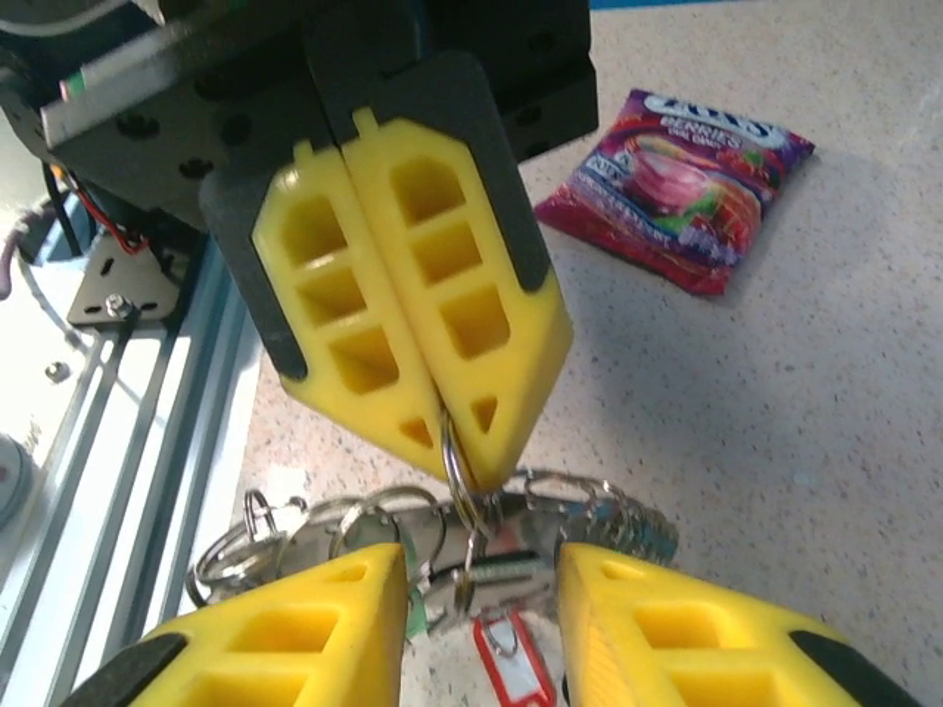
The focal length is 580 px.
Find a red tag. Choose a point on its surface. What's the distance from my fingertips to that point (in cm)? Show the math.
Where the fingertips would meet: at (482, 573), depth ~ 9.3 cm
Red tag: at (509, 656), depth ~ 24.3 cm
Ahead = object depth - fingertip depth = 24.3 - 9.3 = 15.0 cm
Right of the fingertips ~ 1.4 cm
Down from the fingertips ~ 9.1 cm
Distance = sqrt(ahead**2 + right**2 + down**2) = sqrt(15.0**2 + 1.4**2 + 9.1**2) = 17.6 cm
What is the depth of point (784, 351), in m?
0.32
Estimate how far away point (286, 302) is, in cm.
9.9
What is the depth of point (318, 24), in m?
0.09
